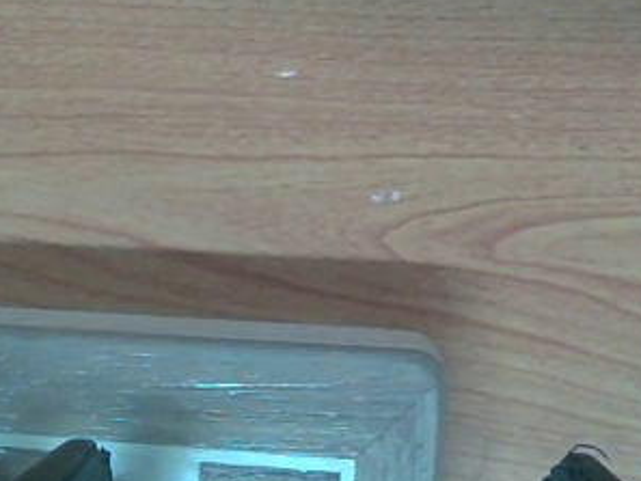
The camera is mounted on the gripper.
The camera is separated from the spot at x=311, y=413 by 18.3 cm.
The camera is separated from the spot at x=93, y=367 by 18.6 cm.
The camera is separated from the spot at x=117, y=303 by 21.0 cm.
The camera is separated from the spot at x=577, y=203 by 20.0 cm.
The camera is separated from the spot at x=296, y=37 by 20.2 cm.
